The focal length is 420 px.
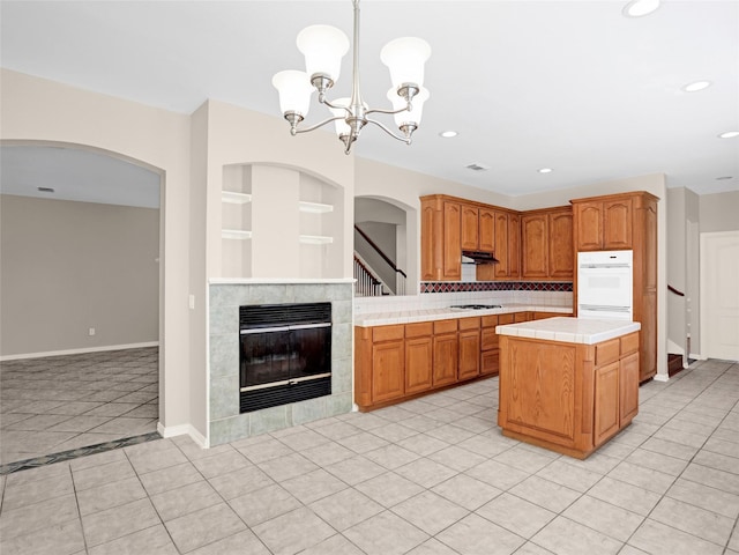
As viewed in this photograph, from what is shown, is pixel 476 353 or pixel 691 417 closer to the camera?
pixel 691 417

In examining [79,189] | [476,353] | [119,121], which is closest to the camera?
[119,121]

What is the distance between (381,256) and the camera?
773cm

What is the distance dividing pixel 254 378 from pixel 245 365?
0.48 feet

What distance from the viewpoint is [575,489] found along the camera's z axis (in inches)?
104

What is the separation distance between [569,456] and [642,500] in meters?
0.63

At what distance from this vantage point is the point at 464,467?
9.67ft

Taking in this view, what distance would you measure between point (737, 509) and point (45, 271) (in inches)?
351

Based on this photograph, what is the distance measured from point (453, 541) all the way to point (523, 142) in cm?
376

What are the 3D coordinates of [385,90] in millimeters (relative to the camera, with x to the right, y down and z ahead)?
(118, -1408, 3166)

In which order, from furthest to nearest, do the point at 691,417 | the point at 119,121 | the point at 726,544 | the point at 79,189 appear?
the point at 79,189
the point at 691,417
the point at 119,121
the point at 726,544

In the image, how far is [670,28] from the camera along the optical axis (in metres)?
2.37

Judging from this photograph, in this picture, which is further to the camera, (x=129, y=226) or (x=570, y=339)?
(x=129, y=226)

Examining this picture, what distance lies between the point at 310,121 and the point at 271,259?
1.30 m

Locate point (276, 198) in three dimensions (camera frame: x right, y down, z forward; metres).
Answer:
(-0.86, -0.74, 3.90)

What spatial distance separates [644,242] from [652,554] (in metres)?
4.21

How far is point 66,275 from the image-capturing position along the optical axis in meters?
7.16

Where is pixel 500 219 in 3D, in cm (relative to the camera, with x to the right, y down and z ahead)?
(200, -89, 639)

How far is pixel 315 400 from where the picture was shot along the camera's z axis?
3.93m

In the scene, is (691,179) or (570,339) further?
(691,179)

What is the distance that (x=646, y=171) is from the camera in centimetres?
550

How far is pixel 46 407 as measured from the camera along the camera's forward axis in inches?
170

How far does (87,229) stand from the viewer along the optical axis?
289 inches
